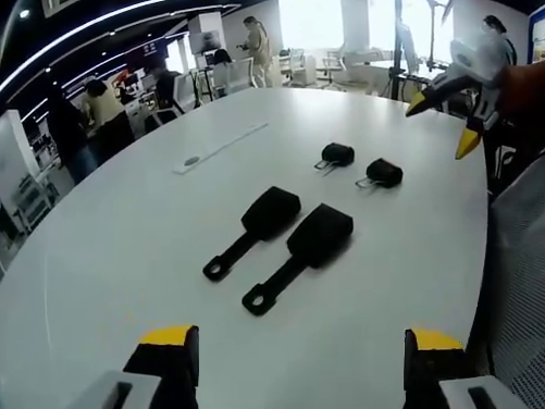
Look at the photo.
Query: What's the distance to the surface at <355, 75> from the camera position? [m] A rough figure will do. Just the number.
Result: 2.88
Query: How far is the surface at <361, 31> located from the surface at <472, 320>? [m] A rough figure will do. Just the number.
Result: 4.54
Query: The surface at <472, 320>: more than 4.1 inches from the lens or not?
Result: yes
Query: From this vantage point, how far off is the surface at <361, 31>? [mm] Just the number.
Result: 3024
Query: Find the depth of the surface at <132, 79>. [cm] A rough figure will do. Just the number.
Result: 258
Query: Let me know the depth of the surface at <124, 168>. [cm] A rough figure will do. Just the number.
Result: 61
